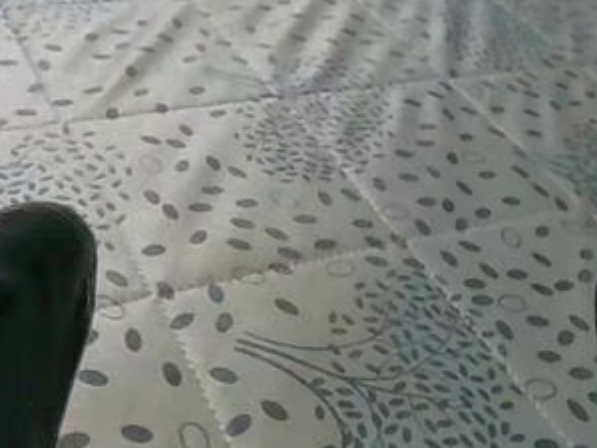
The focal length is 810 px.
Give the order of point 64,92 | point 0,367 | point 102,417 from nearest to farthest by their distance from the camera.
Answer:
point 0,367, point 102,417, point 64,92

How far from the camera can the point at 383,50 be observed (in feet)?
1.399

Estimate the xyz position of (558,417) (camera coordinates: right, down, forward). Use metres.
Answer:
(0.084, 0.062, 0.261)

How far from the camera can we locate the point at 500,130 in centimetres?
38.7

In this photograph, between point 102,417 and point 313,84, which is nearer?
point 102,417

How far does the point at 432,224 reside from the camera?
0.324m

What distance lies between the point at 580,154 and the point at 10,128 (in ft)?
0.846

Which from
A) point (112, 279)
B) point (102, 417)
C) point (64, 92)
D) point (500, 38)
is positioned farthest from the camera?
point (500, 38)

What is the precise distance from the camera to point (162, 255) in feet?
0.929

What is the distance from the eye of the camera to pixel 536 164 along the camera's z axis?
0.372 metres

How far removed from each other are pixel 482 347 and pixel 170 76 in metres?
0.189

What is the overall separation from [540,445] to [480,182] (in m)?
0.133

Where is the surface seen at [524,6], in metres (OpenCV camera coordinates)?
(0.142, -0.137, 0.505)

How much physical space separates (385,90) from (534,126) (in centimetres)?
7.6

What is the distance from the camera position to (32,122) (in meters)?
0.328

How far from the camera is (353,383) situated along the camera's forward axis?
25.6 centimetres

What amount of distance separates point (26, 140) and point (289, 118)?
0.113 meters

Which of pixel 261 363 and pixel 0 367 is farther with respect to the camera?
pixel 261 363

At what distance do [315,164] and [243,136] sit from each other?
33mm

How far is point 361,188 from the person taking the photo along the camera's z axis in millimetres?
333

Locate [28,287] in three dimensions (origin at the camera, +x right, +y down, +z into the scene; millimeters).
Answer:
(-27, 6, 80)

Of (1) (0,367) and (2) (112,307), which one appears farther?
(2) (112,307)

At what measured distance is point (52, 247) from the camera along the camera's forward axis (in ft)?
0.294
